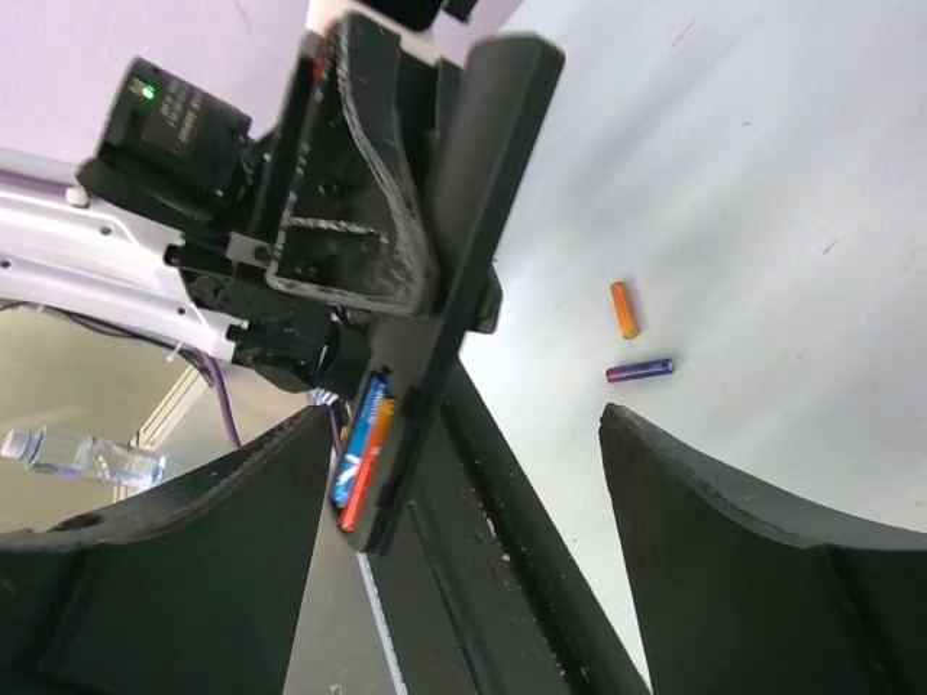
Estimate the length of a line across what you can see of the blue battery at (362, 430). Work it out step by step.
Real size ≈ 4.4 cm
Edge pixels: (336, 504), (383, 375)
Apparent size = sqrt((383 - 336)^2 + (504 - 375)^2) = 137 px
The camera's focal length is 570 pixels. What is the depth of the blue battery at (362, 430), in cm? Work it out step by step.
Depth = focal length * real size / apparent size = 570 * 4.4 / 137 = 18.3 cm
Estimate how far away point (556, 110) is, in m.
0.524
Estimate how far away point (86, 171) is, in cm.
24.6
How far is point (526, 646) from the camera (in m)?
0.352
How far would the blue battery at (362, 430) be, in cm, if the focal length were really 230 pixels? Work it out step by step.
Depth = focal length * real size / apparent size = 230 * 4.4 / 137 = 7.4 cm
